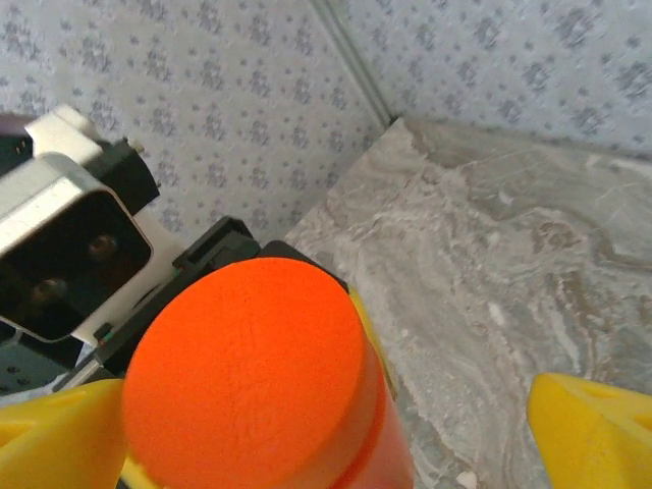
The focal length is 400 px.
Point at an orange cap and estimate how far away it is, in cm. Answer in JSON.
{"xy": [252, 387], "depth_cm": 7.1}
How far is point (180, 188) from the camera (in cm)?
72.2
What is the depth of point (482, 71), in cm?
58.3
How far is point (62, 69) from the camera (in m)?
0.574
